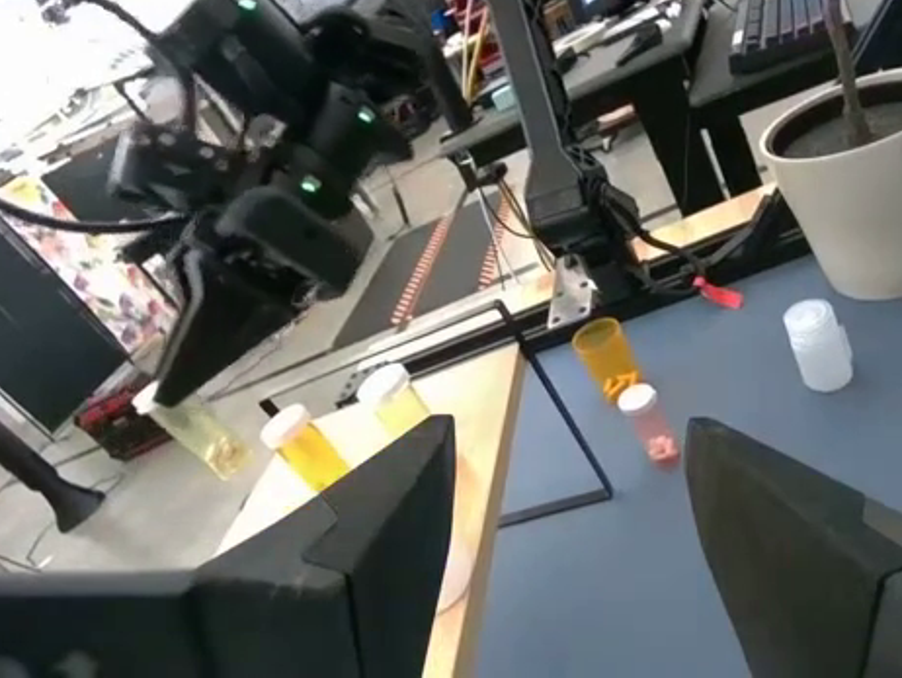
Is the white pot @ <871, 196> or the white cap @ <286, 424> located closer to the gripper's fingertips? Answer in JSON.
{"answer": "white cap"}

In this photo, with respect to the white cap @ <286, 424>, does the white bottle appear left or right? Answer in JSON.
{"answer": "right"}

